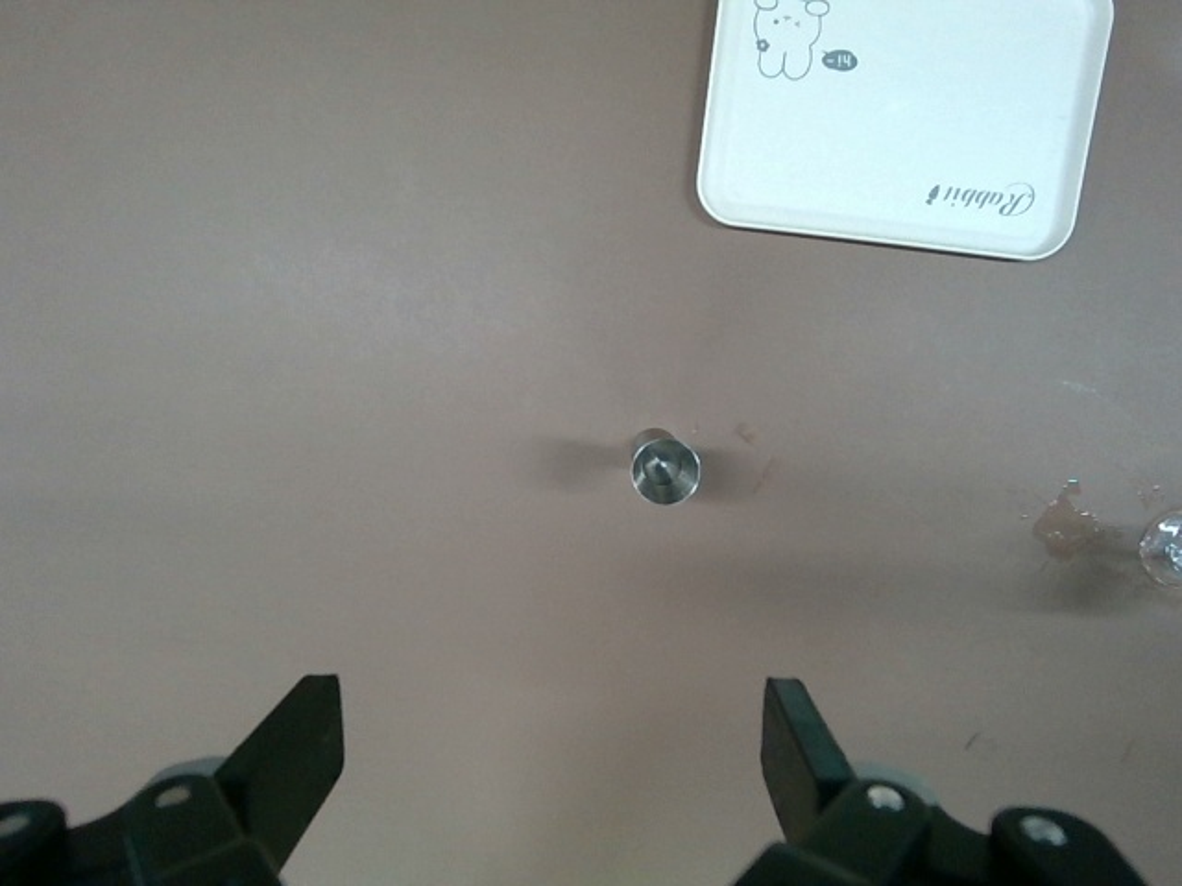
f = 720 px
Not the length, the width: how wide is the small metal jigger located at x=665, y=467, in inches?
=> Looks like 1.9 in.
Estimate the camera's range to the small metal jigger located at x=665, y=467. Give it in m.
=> Roughly 0.504 m from the viewpoint.
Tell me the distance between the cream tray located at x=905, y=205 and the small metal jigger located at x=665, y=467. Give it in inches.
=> It comes to 12.0 in.
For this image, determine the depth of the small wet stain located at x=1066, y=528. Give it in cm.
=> Estimated at 61.3 cm.
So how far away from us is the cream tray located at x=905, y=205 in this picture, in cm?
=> That's 58.2 cm.
